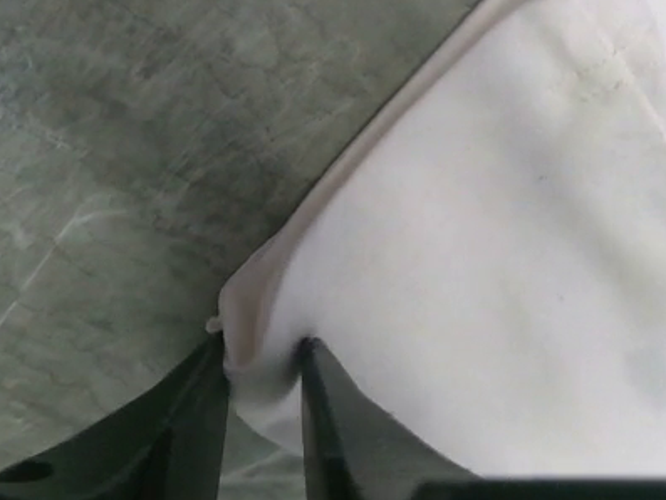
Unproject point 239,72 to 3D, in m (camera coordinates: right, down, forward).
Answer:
(-0.018, -0.034, 0.126)

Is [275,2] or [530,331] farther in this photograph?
[530,331]

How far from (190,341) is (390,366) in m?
0.049

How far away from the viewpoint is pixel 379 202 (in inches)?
5.66

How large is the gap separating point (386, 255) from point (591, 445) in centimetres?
9.6

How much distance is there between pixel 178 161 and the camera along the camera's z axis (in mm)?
130

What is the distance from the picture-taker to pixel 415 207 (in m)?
0.147

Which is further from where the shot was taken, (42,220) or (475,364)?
(475,364)

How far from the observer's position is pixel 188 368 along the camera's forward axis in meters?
0.125

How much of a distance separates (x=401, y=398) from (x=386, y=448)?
3.32 inches

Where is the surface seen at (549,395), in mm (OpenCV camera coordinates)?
(59, 40, 181)

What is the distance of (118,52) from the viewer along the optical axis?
0.388ft

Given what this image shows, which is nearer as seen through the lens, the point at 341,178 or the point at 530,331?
the point at 341,178

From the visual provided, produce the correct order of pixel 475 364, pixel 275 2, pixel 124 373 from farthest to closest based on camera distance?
pixel 475 364 → pixel 124 373 → pixel 275 2

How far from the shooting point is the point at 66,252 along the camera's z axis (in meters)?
0.130

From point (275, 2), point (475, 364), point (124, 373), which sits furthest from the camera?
point (475, 364)

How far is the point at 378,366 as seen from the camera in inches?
6.35

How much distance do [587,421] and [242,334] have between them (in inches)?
4.27

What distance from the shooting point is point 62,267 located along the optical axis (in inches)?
5.17

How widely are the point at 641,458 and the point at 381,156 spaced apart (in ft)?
0.440

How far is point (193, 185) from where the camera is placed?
0.132 metres

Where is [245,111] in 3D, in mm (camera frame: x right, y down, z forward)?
(-17, -27, 130)
